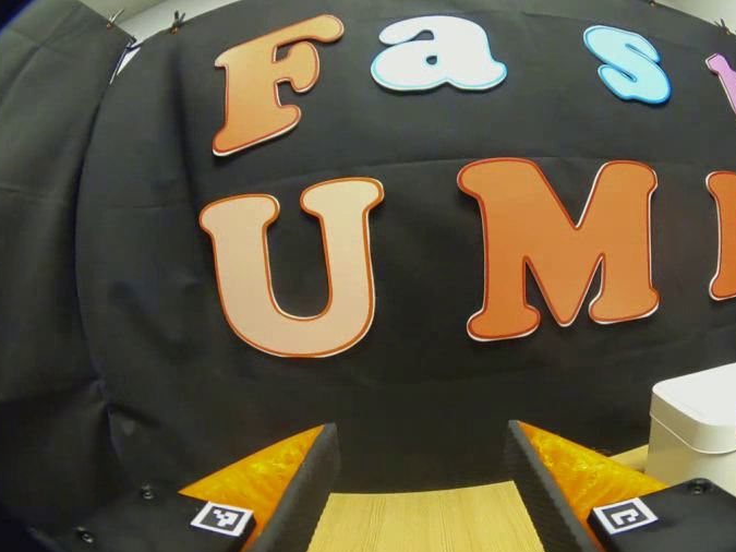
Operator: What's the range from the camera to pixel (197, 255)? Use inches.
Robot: It's 23.0 inches away.
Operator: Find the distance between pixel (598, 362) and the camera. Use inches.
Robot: The camera is 19.3 inches from pixel (598, 362).
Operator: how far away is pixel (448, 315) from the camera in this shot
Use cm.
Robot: Close to 51.3 centimeters.
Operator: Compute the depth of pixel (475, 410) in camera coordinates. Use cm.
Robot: Maybe 52.6 centimeters.
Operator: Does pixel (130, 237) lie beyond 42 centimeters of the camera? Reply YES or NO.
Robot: YES
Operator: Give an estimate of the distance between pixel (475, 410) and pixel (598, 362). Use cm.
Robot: Straight line: 23.6 centimeters.
